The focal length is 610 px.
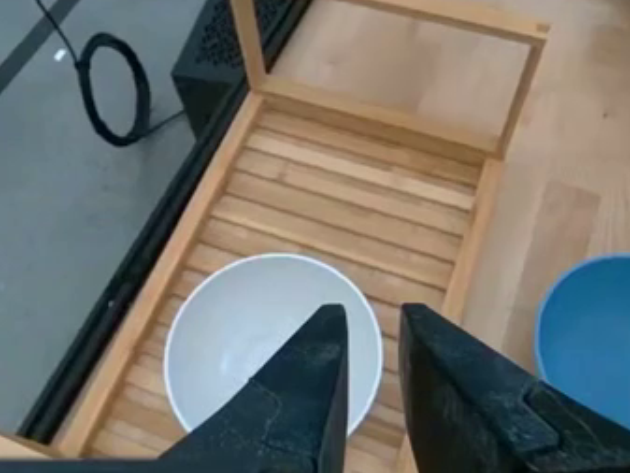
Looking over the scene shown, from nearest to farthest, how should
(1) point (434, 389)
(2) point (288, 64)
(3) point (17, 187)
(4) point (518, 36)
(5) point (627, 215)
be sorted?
(1) point (434, 389), (4) point (518, 36), (5) point (627, 215), (2) point (288, 64), (3) point (17, 187)

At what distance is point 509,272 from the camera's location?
1.697ft

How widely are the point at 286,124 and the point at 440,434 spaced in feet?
1.75

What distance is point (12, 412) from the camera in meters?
1.31

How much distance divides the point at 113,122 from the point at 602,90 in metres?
1.34

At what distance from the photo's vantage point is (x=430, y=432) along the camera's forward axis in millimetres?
85

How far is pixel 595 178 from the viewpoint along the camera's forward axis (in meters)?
0.56

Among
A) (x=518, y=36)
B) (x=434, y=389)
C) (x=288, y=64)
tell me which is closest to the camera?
(x=434, y=389)

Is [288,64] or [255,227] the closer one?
[255,227]

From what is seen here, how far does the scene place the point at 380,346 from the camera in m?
0.42

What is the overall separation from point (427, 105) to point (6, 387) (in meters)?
1.17

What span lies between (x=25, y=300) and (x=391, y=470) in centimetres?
123.0

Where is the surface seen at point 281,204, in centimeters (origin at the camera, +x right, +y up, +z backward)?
(-3.0, 2.9, -55.3)

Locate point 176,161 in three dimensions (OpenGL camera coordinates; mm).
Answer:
(-360, 196, -1583)

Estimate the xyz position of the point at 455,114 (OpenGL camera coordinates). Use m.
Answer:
(0.140, 0.121, -0.599)

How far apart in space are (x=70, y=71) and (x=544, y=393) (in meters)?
1.91

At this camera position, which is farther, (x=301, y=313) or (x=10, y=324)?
(x=10, y=324)

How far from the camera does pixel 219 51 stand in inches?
39.71

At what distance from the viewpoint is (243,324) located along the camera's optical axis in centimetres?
46.7

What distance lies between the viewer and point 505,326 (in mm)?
495

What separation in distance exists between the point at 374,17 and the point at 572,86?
22.5cm

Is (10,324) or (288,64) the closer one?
(288,64)

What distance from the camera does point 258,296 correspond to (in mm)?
466
